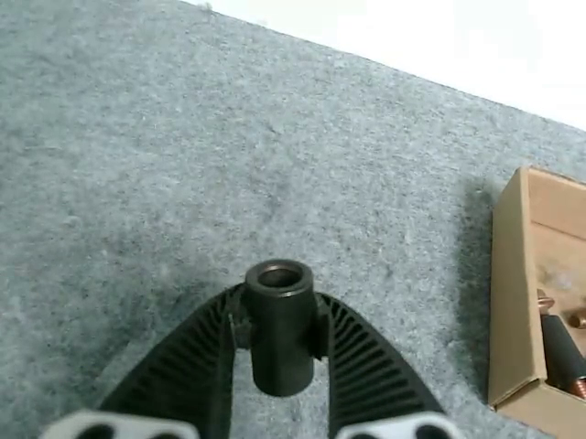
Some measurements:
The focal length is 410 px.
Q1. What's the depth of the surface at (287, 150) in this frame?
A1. 30.2 cm.

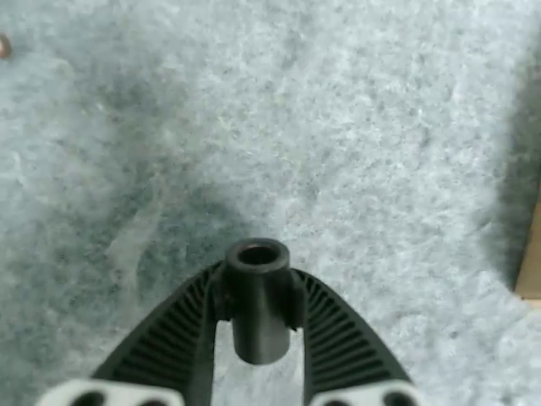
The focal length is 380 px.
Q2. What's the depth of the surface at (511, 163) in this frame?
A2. 19.3 cm.

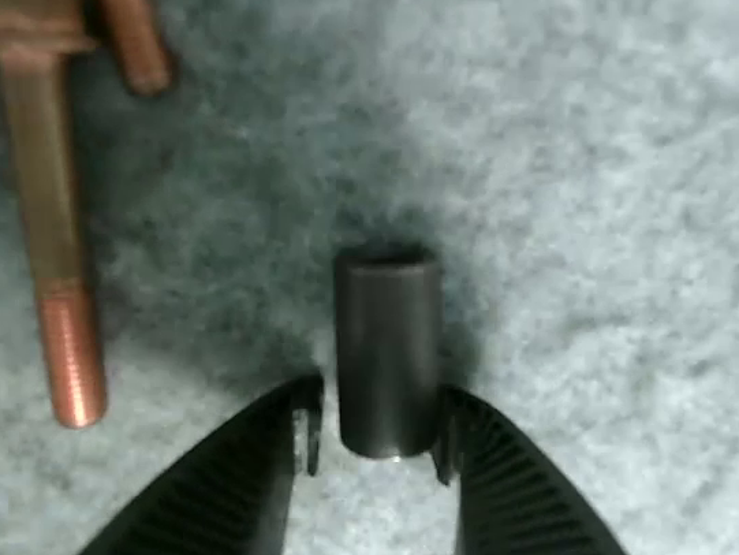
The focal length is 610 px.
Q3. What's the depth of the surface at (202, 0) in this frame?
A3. 9.5 cm.

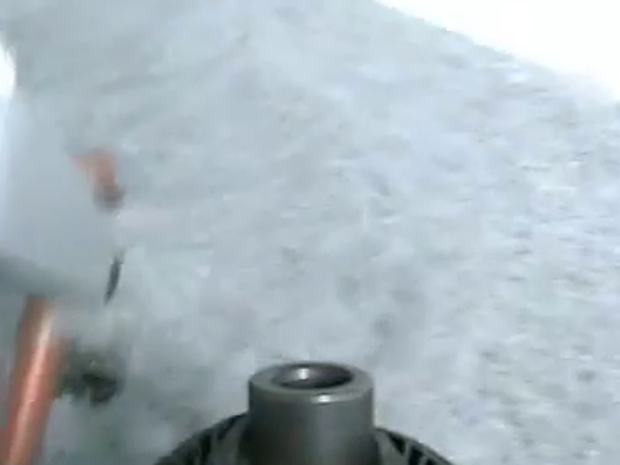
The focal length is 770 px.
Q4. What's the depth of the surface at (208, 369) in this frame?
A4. 22.8 cm.

